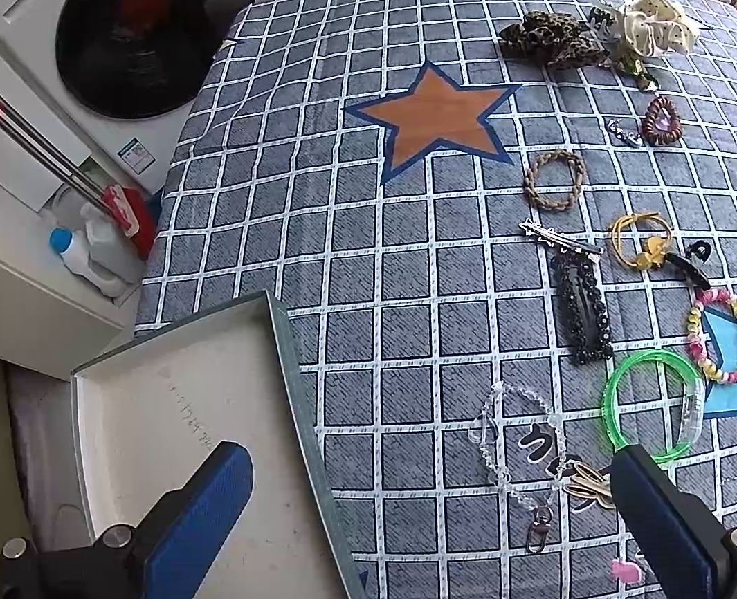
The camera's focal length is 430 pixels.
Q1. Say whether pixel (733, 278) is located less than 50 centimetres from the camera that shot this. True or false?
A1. true

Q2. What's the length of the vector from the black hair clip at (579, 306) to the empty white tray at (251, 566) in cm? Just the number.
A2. 29.8

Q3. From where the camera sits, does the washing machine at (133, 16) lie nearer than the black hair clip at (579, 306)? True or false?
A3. false

